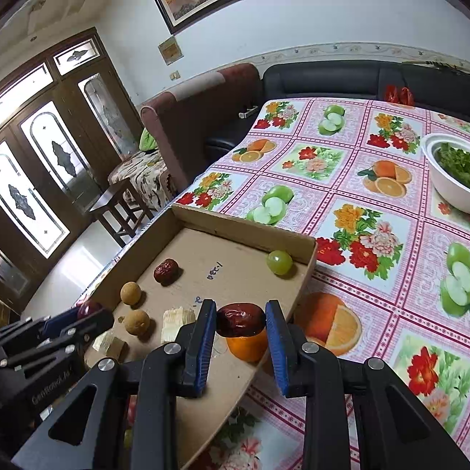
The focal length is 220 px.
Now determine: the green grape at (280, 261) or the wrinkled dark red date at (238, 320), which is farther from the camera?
the green grape
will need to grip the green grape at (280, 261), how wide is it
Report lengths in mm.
24 millimeters
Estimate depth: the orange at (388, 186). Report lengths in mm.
240 millimeters
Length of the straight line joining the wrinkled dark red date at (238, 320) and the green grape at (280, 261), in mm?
102 millimeters
